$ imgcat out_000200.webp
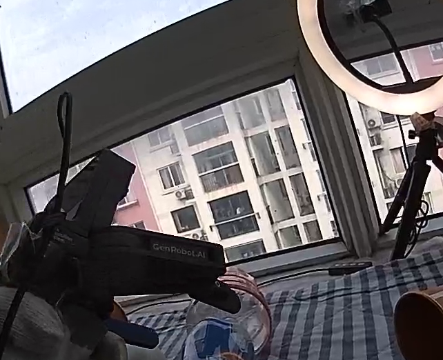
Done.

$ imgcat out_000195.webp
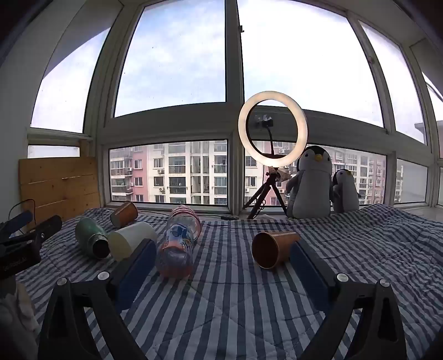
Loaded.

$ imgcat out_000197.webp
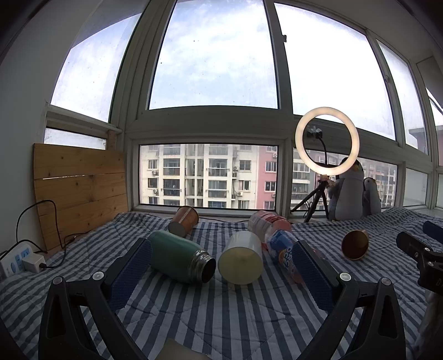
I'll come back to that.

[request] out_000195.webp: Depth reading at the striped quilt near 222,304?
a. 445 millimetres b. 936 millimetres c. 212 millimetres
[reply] c. 212 millimetres
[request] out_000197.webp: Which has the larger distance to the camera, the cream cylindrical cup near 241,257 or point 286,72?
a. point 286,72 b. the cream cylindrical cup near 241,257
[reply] a. point 286,72
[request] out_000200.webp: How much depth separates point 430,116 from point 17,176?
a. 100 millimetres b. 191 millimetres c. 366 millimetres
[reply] c. 366 millimetres
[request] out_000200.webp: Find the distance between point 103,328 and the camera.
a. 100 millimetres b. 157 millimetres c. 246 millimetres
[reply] c. 246 millimetres
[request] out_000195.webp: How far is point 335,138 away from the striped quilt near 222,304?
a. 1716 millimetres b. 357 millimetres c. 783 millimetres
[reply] c. 783 millimetres
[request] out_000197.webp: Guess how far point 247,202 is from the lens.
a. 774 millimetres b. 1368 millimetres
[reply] a. 774 millimetres
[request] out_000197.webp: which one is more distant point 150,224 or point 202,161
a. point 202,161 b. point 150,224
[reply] a. point 202,161
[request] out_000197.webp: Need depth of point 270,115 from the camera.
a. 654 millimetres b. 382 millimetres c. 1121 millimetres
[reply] a. 654 millimetres
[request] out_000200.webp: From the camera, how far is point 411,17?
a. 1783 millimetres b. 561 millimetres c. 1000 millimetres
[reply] b. 561 millimetres
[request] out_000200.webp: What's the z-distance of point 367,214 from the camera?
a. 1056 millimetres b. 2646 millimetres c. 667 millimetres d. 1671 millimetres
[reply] c. 667 millimetres
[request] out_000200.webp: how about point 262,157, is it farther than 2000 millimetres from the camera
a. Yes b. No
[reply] b. No
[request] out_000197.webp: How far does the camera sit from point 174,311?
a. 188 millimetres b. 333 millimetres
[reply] a. 188 millimetres
